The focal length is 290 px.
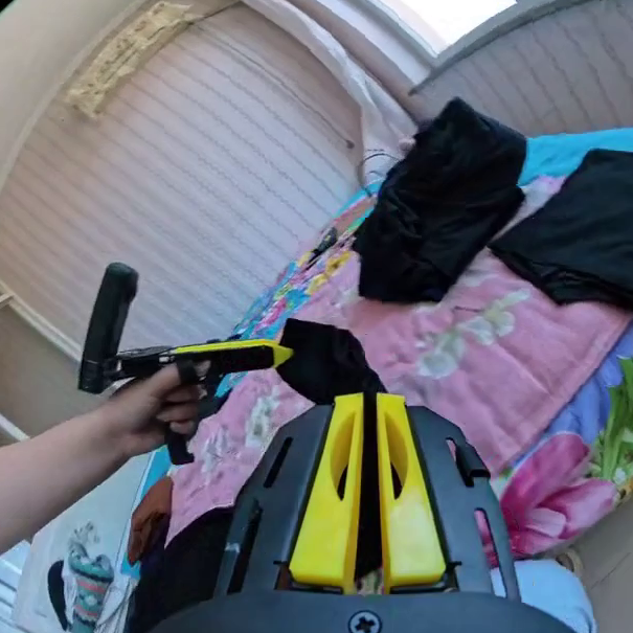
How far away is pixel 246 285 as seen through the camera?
2619 mm

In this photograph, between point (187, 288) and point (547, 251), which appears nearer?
point (547, 251)

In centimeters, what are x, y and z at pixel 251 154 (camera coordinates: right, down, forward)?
(-56.5, -137.7, 234.0)

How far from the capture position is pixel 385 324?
677 millimetres

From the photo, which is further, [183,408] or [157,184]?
[157,184]

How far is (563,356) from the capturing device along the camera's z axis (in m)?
0.29

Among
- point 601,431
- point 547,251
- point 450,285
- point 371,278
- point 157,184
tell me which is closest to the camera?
point 601,431

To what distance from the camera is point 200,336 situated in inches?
103.68

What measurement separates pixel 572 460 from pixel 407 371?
316mm

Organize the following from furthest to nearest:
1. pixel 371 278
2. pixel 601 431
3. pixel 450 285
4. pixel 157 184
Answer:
pixel 157 184
pixel 371 278
pixel 450 285
pixel 601 431

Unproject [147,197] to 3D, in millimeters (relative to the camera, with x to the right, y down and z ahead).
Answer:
(-1453, -1084, 2289)

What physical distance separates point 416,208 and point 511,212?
22.0 cm

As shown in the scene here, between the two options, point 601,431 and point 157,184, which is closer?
point 601,431

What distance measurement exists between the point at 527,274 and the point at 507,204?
25.7 centimetres

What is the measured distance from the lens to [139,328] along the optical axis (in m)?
2.53

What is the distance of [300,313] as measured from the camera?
1.30 metres

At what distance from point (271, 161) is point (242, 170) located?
0.808ft

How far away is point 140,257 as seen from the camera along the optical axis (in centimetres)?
240.1

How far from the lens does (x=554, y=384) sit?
0.28 m

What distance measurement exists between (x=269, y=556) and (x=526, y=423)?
0.36 m

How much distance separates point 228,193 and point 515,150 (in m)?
2.28

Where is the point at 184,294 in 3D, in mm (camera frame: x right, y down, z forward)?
(-1166, -236, 2538)

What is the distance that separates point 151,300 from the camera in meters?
2.50
